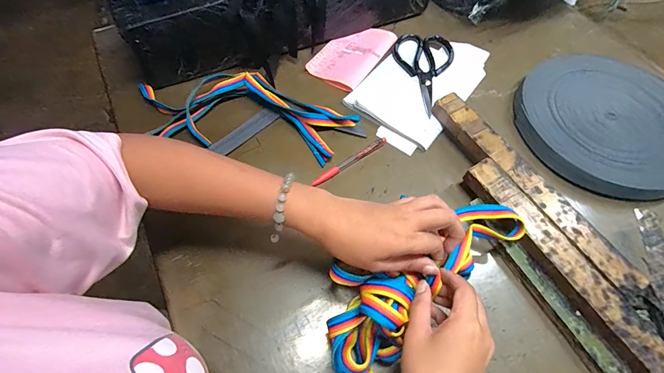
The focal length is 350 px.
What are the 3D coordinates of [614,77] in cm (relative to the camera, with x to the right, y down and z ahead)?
(45.7, -17.6, 55.9)

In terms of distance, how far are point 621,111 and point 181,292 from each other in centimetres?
67.6

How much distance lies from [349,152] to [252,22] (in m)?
0.248

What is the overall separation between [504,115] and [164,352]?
576mm

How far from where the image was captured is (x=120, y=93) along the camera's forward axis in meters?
0.575

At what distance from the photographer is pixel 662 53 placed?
1.111 metres

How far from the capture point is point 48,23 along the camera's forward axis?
451 millimetres

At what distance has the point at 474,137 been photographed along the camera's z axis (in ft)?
1.545

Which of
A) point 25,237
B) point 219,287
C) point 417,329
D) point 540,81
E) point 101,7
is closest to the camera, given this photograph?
point 25,237

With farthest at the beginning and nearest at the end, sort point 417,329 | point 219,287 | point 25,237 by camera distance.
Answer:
point 219,287 → point 417,329 → point 25,237

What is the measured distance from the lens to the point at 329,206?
32.0 cm

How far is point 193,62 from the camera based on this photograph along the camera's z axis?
1.805ft

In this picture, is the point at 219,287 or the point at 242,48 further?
the point at 242,48

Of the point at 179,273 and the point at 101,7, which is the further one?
the point at 101,7

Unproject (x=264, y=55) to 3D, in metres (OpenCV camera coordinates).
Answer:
(-0.113, -0.219, 0.578)

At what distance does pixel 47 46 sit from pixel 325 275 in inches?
19.48

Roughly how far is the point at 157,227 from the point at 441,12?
2.059 feet

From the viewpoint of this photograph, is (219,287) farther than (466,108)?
No

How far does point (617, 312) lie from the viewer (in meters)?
0.363

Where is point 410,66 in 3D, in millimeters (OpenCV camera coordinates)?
(132, -201, 578)

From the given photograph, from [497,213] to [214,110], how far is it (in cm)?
42.6

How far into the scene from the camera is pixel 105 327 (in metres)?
0.234

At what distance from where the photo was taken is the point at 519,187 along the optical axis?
43.3 centimetres
